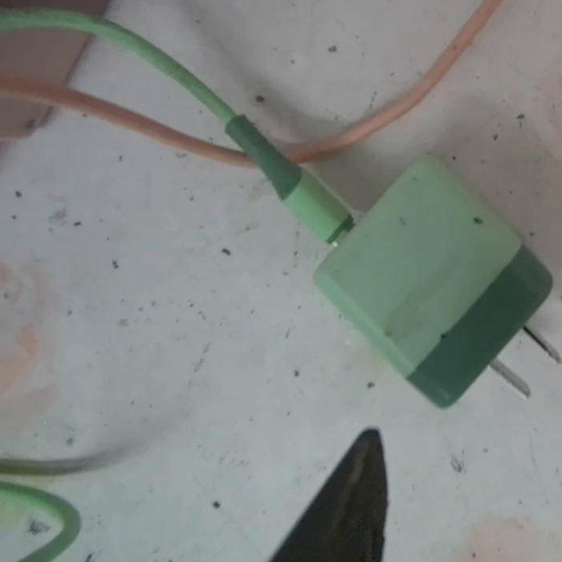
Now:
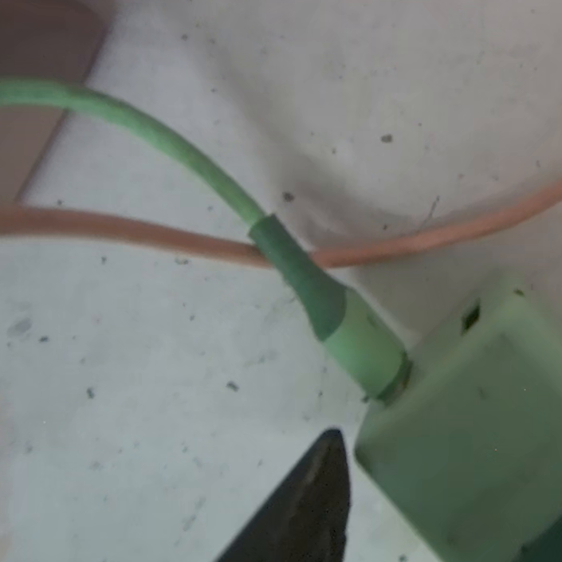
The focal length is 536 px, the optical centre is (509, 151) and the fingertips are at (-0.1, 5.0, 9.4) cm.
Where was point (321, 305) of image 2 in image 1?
[282, 175]
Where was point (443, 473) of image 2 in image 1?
[379, 283]
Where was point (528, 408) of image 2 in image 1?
[440, 224]
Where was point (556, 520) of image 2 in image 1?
[465, 313]
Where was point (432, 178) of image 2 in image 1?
[370, 77]
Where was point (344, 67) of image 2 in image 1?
out of view
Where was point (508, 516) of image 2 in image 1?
[429, 312]
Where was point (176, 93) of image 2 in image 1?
[168, 25]
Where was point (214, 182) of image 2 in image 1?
[198, 93]
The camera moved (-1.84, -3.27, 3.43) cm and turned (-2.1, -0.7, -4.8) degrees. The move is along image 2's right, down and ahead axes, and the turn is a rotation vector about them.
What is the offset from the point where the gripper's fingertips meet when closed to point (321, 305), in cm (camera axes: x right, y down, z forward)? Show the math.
In image 1: (282, 175)
Lens distortion: small
Corrected for the turn = (282, 175) rotated by (2.1, 0.7, 4.8) degrees = (289, 137)
Disparity in y = 137 - 305 = -168 px
Pixels from centre = 137 - 151 = -14 px
Depth = (focal length * move down - pixels from centre * move ahead) / disparity = (536 * (-3.27) - (-14) * 3.43) / (-168) = (-1752.72 - (-48.02)) / (-168) = -1704.7 / (-168) = 10.1 cm
Right of the camera ~ -3.5 cm
Down from the camera ~ 2.7 cm
Offset = (right, down, depth) - fingertips = (-3.5, 2.7, 10.1) - (-0.1, 5.0, 9.4) = (-3.4, -2.3, 0.7) cm
Between the fingers? no
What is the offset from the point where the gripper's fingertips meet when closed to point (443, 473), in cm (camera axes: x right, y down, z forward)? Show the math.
In image 1: (379, 283)
Lens distortion: small
Corrected for the turn = (379, 283) rotated by (2.1, 0.7, 4.8) degrees = (377, 251)
Disparity in y = 251 - 473 = -222 px
Pixels from centre = 251 - 151 = 100 px
Depth = (focal length * move down - pixels from centre * move ahead) / disparity = (536 * (-3.27) - 100 * 3.43) / (-222) = (-1752.72 - 343) / (-222) = -2095.72 / (-222) = 9.4 cm
Right of the camera ~ -1.2 cm
Down from the camera ~ 5.3 cm
Offset = (right, down, depth) - fingertips = (-1.2, 5.3, 9.4) - (-0.1, 5.0, 9.4) = (-1.1, 0.3, 0.0) cm
Between the fingers? yes
